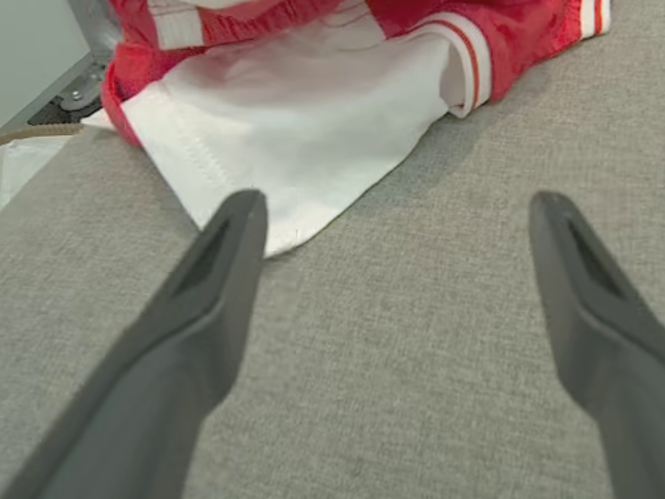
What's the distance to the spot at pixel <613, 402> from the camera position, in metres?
0.074m

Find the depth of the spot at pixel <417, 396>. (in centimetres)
18.9cm

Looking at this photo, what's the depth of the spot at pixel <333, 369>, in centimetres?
19.9cm

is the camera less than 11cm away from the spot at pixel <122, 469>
Yes

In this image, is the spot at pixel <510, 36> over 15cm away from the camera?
Yes

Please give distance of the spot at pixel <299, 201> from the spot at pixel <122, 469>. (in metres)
0.169m

